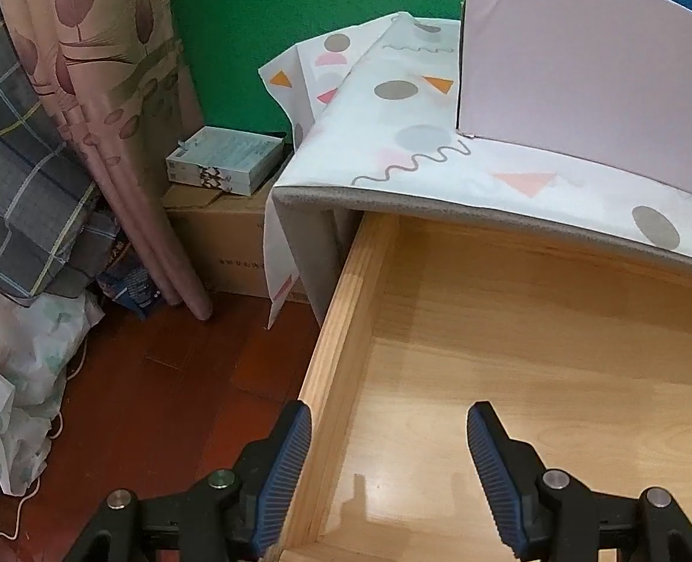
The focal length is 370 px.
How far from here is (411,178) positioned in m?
0.17

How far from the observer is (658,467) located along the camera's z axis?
6.75 inches

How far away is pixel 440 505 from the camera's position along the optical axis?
0.641 ft

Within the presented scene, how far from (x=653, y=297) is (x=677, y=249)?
182 millimetres

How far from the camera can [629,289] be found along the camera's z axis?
0.27 metres

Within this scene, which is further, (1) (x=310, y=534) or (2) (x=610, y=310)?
(2) (x=610, y=310)

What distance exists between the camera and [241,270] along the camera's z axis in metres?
0.64

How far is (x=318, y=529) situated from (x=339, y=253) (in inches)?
7.21

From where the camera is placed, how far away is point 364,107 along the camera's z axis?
0.733 feet

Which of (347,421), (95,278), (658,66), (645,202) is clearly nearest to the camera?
(658,66)

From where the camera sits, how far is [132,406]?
1.985 feet

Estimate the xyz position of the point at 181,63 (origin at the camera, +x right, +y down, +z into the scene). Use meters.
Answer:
(-0.285, -0.365, 0.488)

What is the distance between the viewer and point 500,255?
305 millimetres

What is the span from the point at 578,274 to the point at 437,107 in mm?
197

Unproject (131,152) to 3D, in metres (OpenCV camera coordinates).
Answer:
(-0.268, -0.161, 0.377)

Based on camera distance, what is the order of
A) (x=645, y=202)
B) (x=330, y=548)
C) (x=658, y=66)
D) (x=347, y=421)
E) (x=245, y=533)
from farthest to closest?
(x=347, y=421), (x=330, y=548), (x=645, y=202), (x=658, y=66), (x=245, y=533)

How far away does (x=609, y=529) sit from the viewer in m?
0.05

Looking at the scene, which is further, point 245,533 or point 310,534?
point 310,534

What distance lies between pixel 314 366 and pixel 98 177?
0.48 metres

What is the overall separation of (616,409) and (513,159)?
0.663ft

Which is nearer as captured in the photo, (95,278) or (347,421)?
(347,421)

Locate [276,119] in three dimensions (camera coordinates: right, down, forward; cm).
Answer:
(-12.9, -28.9, 60.2)

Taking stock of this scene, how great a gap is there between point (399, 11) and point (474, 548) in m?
0.56
